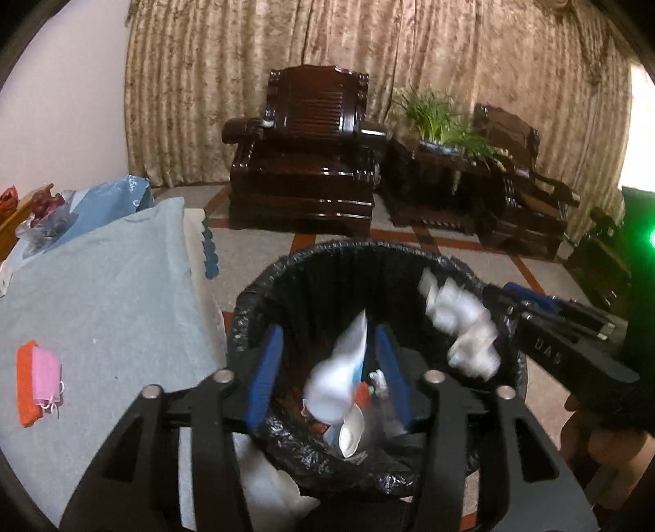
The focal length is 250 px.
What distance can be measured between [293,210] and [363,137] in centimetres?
52.9

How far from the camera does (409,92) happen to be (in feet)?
4.852

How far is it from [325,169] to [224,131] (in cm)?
58.1

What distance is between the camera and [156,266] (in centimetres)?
31.2

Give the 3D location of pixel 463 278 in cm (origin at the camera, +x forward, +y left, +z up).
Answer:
(33.2, -19.5, -1.5)

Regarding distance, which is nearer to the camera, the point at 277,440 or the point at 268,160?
the point at 277,440

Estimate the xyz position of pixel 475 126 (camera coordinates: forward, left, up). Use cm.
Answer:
(157.8, -119.6, 117.3)

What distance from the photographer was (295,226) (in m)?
1.452

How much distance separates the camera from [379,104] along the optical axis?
1601 mm

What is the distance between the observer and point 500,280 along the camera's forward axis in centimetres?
122.5

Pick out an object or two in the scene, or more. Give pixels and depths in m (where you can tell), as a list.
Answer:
- fruit bowl (45,217)
- white tube (336,380)
- black-lined trash bin (287,286): 0.310 m
- grey-blue tablecloth (102,286)
- pink face mask (47,378)

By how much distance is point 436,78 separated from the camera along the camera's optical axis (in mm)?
1414

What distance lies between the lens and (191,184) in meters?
2.021

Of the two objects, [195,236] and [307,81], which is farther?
[307,81]

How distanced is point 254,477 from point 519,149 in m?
2.573

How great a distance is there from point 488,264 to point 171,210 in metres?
1.603

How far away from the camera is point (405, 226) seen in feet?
5.232

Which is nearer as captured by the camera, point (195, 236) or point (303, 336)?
point (303, 336)
